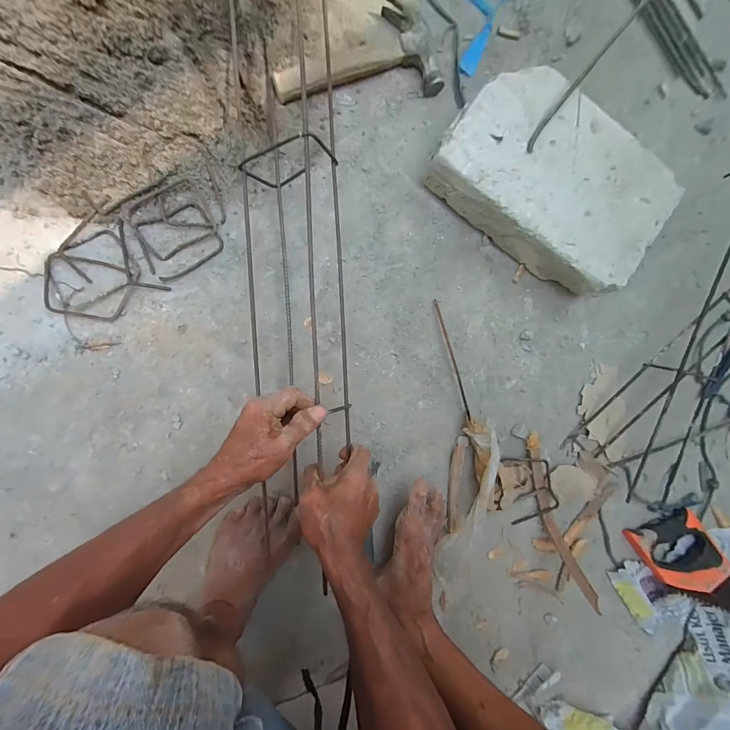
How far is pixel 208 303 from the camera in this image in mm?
464

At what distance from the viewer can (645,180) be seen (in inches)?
18.20

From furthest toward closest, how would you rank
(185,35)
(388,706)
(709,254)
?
(709,254), (185,35), (388,706)

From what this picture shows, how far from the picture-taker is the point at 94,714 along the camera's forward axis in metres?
0.117

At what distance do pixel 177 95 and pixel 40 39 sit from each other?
14.1 centimetres

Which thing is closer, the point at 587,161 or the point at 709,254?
the point at 587,161

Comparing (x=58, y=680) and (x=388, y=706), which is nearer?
(x=58, y=680)

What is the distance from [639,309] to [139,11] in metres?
0.800

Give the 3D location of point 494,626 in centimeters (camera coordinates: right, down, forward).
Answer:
(20.8, 42.0, 54.0)

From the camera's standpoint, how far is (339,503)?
0.337 meters

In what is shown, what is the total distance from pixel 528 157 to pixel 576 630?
2.439 ft

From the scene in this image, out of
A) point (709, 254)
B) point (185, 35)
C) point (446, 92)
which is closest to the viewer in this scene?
point (185, 35)

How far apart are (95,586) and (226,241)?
0.398 meters

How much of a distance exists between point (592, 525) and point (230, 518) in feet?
1.887

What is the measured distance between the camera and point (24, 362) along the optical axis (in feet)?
1.418

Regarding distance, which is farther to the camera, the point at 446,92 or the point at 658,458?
the point at 658,458

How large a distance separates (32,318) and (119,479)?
235mm

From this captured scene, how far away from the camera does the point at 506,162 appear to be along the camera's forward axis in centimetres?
43.5

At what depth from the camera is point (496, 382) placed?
527 millimetres

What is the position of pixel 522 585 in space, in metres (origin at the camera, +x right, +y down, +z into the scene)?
(0.257, 0.359, 0.547)

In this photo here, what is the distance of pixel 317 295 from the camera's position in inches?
18.97

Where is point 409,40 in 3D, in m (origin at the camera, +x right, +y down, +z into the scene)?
(0.063, -0.459, 0.474)

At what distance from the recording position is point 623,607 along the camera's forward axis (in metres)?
0.578
